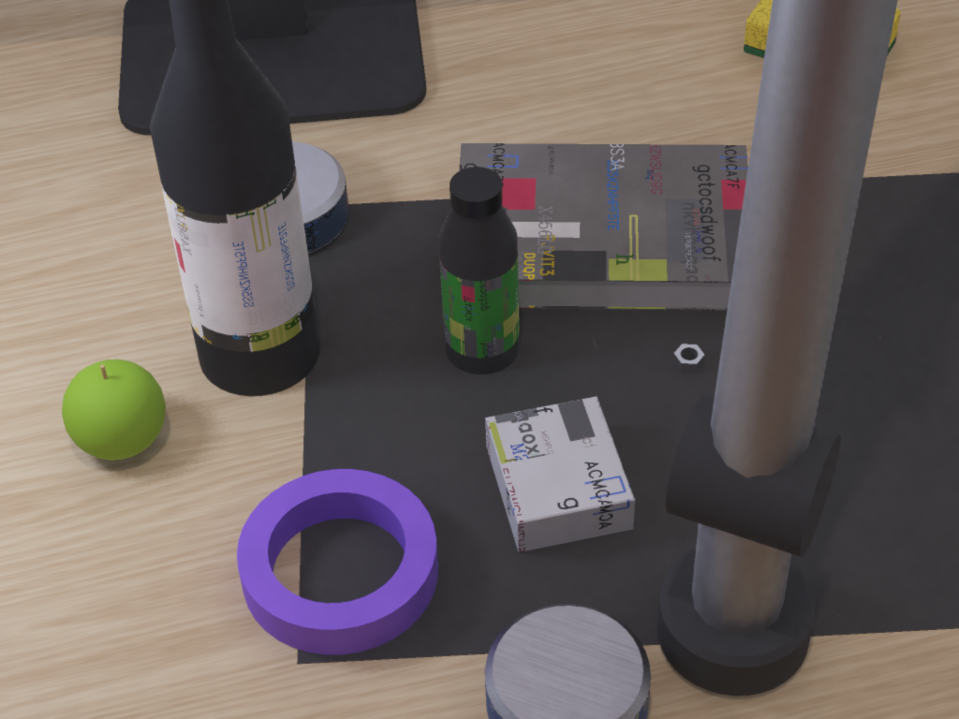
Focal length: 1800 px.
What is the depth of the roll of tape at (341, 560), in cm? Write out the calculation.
Actual span: about 10.8 cm
Endpoints: (240, 577), (436, 546)
Span in pixels = sqrt((436 - 240)^2 + (577 - 546)^2) = 198 px
Distance from the camera = focal length * actual span / span in pixels = 1800 * 10.8 / 198 = 98.2 cm
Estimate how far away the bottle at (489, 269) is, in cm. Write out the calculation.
Actual span: about 4.5 cm
Endpoints: (440, 271), (517, 269)
Span in pixels = sqrt((517 - 440)^2 + (271 - 269)^2) = 77 px
Distance from the camera = focal length * actual span / span in pixels = 1800 * 4.5 / 77 = 105.2 cm
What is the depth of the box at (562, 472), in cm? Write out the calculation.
Actual span: about 7.1 cm
Endpoints: (498, 485), (620, 461)
Span in pixels = sqrt((620 - 498)^2 + (485 - 461)^2) = 124 px
Distance from the camera = focal length * actual span / span in pixels = 1800 * 7.1 / 124 = 103.1 cm
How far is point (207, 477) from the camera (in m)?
1.057
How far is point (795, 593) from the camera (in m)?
0.947
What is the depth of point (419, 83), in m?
1.286
